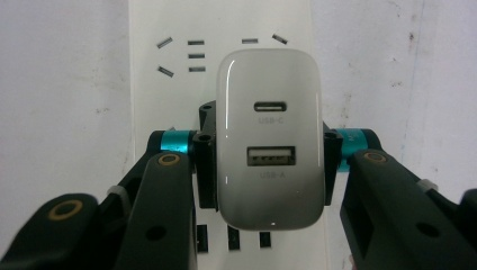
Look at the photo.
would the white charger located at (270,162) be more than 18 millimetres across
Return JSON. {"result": true}
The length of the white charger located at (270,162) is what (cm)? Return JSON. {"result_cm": 5.7}
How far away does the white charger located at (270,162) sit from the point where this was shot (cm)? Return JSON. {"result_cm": 7.6}
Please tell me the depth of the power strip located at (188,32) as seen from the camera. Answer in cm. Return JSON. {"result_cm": 11.3}
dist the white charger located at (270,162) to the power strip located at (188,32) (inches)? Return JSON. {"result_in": 3.0}
